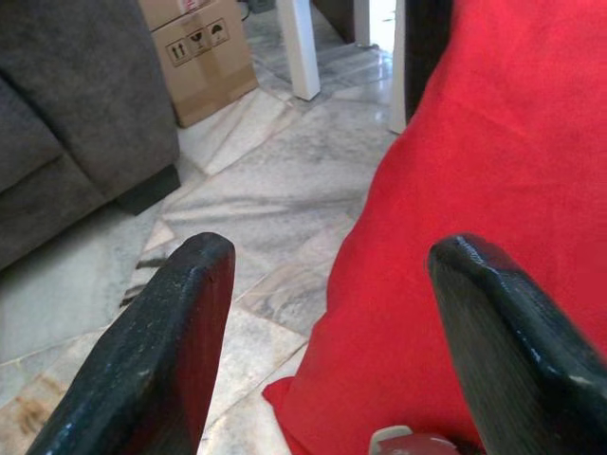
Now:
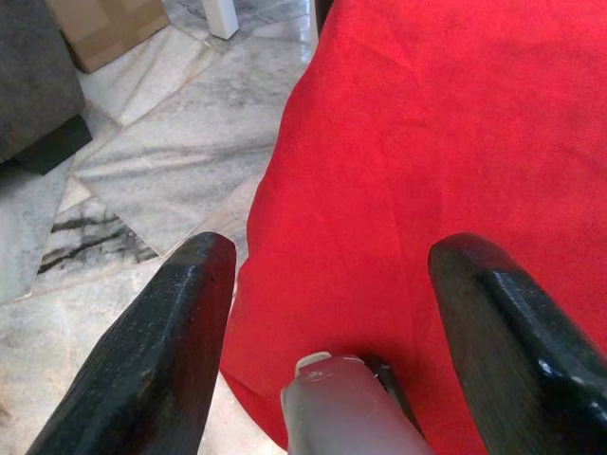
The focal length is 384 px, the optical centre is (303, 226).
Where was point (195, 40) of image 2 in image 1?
[279, 101]
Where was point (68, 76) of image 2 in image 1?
[169, 130]
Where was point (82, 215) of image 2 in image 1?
[164, 255]
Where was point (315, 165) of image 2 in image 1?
[410, 225]
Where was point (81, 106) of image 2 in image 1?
[175, 156]
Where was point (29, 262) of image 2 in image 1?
[114, 294]
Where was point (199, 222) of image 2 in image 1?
[270, 270]
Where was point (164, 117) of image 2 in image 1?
[246, 168]
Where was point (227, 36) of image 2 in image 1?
[308, 97]
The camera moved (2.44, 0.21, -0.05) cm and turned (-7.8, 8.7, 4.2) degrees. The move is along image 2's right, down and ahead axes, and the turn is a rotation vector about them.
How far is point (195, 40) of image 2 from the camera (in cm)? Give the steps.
Match in image 1: (279, 101)
Lens distortion: small
With the camera's turn undone = (279, 101) rotated by (7.8, -8.7, -4.2) degrees = (204, 41)
Shift in x = 204 - 195 = 9 px, too small to triangulate
Estimated depth ≈ 90.7 cm
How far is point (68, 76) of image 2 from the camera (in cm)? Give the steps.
Match in image 1: (169, 130)
Lens distortion: small
With the camera's turn undone = (169, 130) rotated by (7.8, -8.7, -4.2) degrees = (82, 77)
Shift in x = 82 - 68 = 14 px
Pixels from centre = 82 - 303 = -221 px
Depth = (focal length * move right - pixels from centre * move ahead) / shift = (384 * 2.44 - (-221) * (-0.05)) / 14 = (936.96 - 11.05) / 14 = 925.91 / 14 = 66.1 cm
